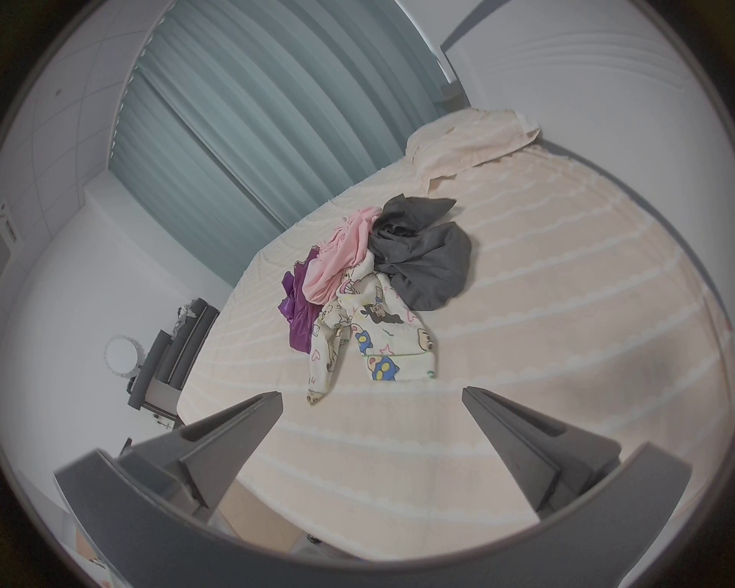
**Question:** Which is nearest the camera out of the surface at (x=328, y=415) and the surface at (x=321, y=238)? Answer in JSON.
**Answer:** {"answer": "surface at (x=328, y=415)"}

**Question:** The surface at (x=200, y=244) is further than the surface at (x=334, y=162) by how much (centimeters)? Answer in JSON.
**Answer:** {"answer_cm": 73.8}

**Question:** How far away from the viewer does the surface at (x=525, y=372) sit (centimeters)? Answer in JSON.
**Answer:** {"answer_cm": 18.5}

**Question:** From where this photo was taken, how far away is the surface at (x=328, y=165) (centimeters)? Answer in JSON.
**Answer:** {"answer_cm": 131.2}

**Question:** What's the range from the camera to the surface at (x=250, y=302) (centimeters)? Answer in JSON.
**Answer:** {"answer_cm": 90.9}

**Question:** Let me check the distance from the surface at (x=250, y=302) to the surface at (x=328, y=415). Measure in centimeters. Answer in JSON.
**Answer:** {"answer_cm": 81.5}

